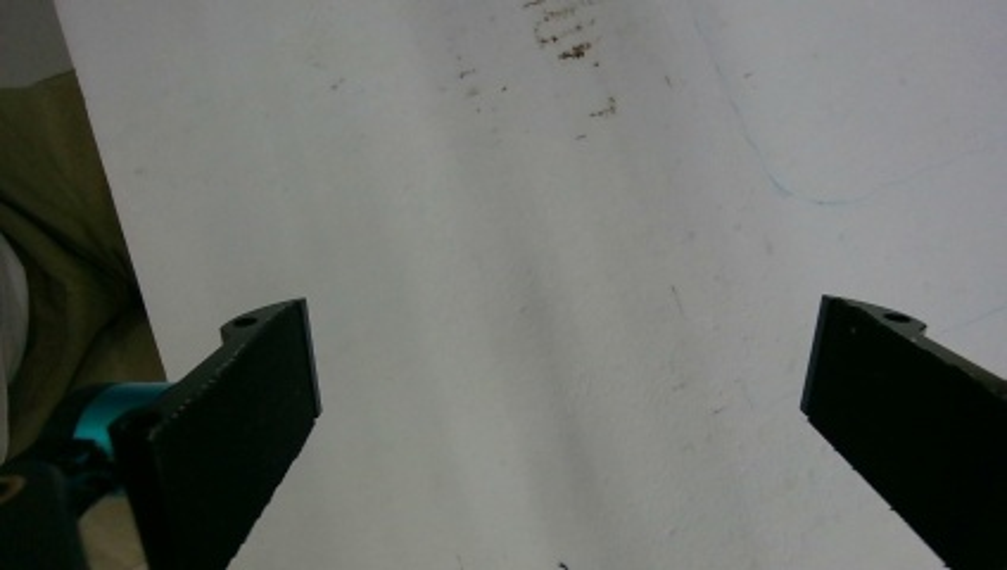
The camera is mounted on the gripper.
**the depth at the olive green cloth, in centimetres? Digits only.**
35.8

